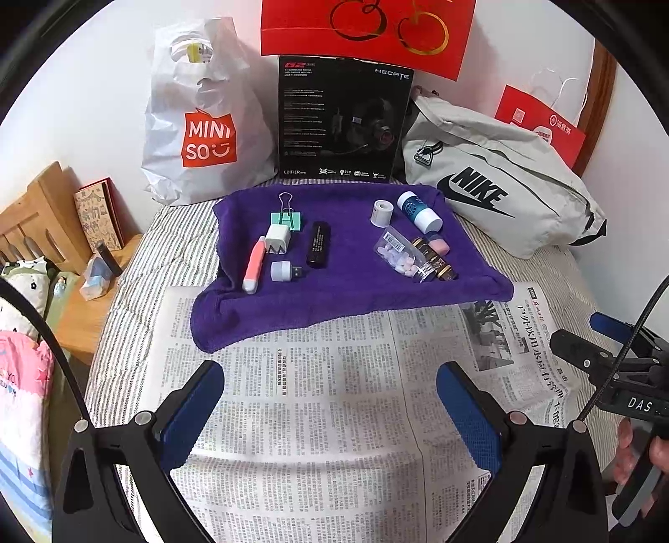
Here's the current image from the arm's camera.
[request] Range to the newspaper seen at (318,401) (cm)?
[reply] 22.4 centimeters
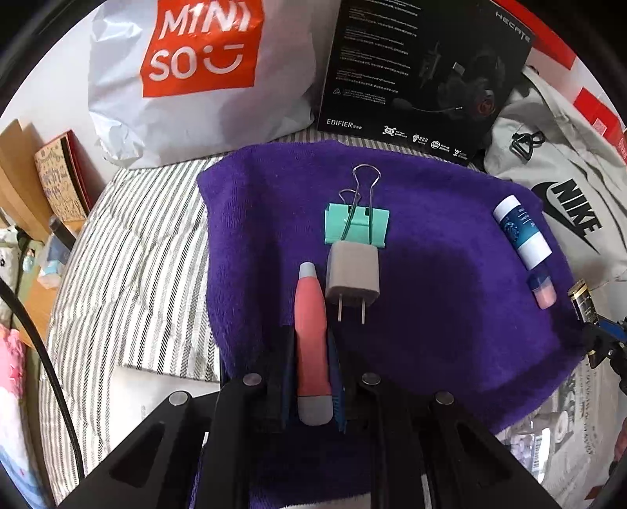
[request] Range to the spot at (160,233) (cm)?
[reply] 15.7 centimeters
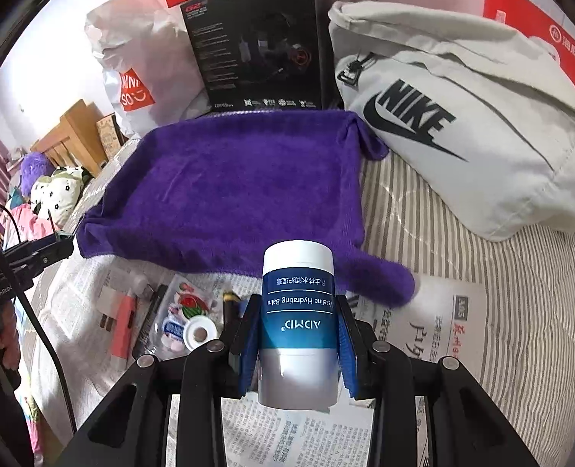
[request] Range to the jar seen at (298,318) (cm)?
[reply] 9.3 centimeters
